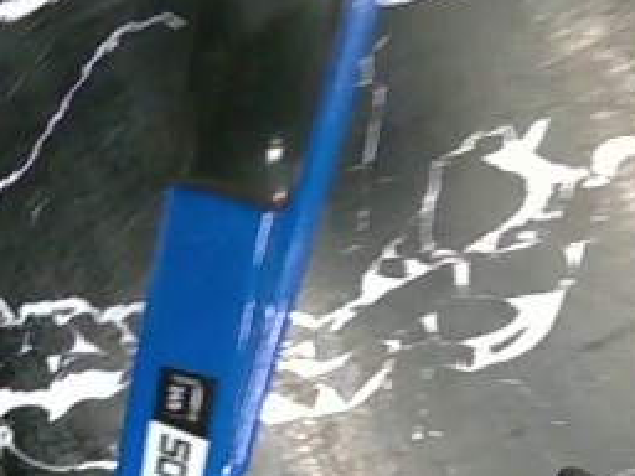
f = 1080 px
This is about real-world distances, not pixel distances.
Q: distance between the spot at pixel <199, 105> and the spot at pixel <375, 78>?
58 mm or so.

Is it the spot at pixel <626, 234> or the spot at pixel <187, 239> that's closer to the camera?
The spot at pixel <187, 239> is in front.

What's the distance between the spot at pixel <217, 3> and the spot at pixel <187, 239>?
It's about 45 mm.

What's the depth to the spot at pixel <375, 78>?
That's 250 mm.

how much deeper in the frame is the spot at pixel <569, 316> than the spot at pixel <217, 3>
60 mm behind.

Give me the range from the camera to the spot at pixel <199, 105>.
It's roughly 205 mm from the lens.

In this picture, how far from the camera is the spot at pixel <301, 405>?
Close to 267 mm.

